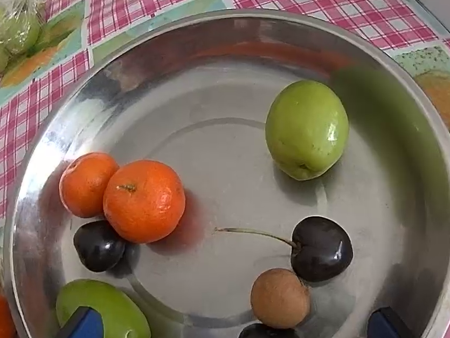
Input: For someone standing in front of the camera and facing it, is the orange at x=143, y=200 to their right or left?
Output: right
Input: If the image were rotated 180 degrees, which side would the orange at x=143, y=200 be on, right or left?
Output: right
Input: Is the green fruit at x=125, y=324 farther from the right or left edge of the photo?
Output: right
